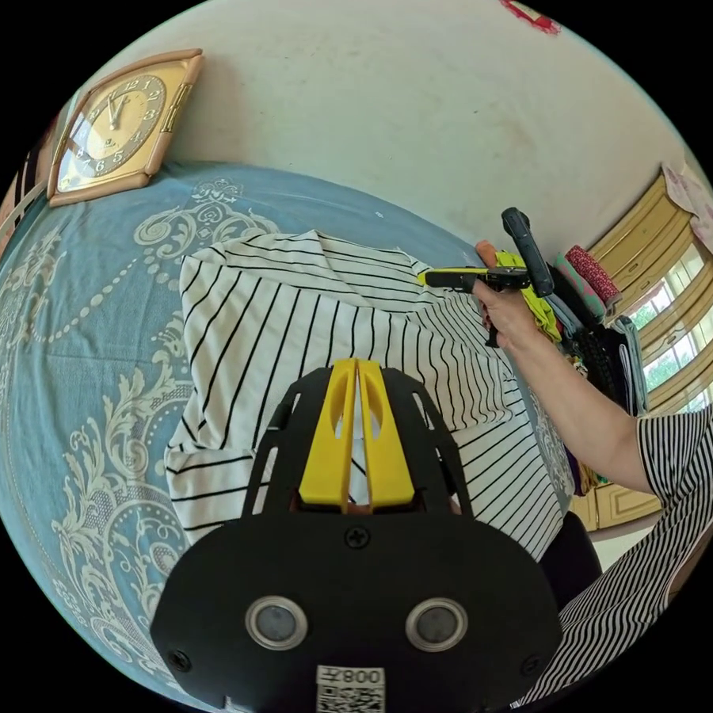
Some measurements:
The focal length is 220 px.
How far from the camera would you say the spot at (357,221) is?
58 centimetres
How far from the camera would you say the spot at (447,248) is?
81 centimetres
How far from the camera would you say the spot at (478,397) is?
41 centimetres
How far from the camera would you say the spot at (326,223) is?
51 centimetres
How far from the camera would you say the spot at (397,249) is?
60 centimetres
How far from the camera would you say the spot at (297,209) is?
49 centimetres
